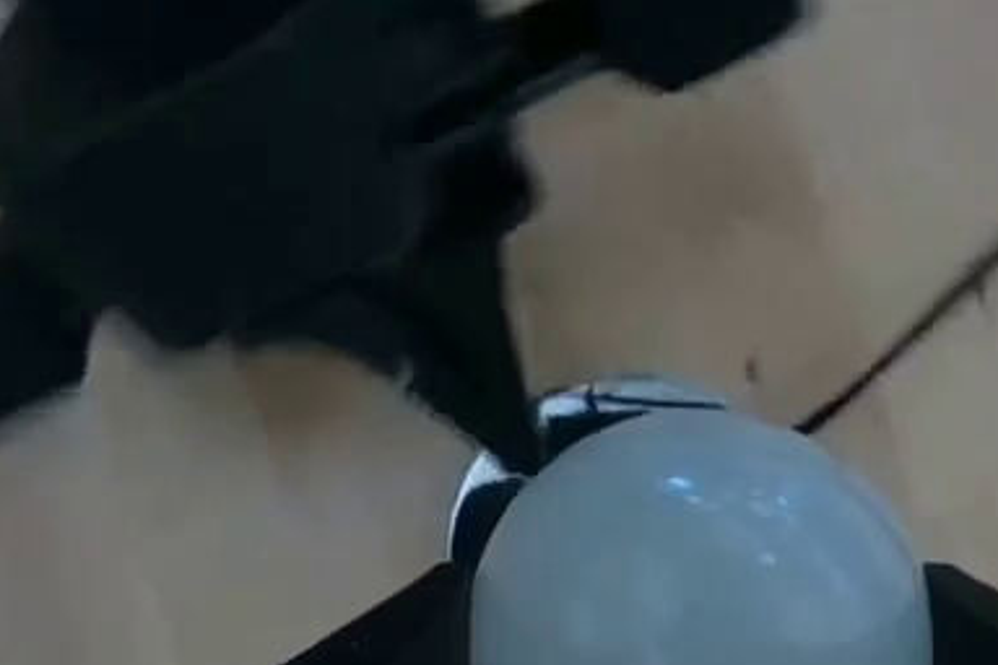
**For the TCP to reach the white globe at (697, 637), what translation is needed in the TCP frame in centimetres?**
0.0 cm right, 0.0 cm down and 1.0 cm back, gripper frame.

